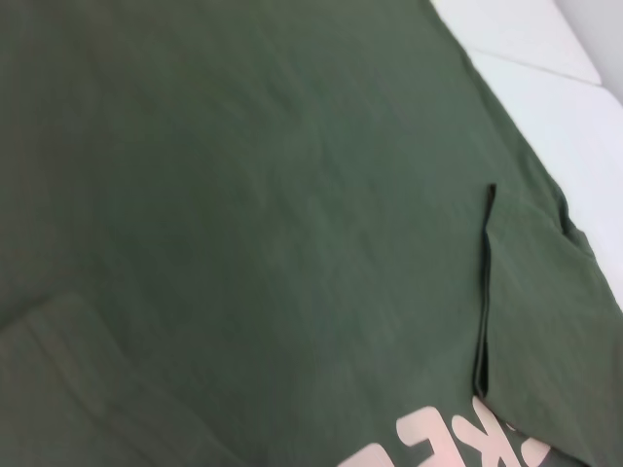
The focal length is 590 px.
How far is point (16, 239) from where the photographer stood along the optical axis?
0.664 ft

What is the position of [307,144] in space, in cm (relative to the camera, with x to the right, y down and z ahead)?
(0.1, -5.1, 32.3)

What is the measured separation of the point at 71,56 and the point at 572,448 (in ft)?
1.06

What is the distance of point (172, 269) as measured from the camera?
233 mm

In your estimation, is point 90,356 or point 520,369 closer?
point 90,356

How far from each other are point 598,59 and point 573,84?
0.14 meters

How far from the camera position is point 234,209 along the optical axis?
267 millimetres

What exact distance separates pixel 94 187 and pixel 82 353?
6.7 cm

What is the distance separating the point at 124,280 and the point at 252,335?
56 mm

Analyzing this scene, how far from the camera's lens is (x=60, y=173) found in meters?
0.23

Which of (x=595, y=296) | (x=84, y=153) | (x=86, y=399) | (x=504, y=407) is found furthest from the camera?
(x=595, y=296)

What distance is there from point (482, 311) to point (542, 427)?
0.07m

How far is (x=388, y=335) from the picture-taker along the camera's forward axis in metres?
0.29

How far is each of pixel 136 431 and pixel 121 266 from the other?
0.06 m

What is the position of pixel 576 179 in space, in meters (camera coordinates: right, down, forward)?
(0.245, -0.052, 0.540)

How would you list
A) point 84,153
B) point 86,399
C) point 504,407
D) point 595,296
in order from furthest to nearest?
point 595,296, point 504,407, point 84,153, point 86,399

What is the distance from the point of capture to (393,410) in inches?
10.55

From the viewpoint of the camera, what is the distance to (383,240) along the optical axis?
0.32 meters

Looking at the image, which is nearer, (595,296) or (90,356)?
(90,356)

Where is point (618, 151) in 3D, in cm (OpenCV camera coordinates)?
(34.3, -9.4, 65.6)

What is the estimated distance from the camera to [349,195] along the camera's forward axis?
0.32 metres

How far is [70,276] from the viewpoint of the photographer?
207 millimetres

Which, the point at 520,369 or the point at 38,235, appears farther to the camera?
the point at 520,369
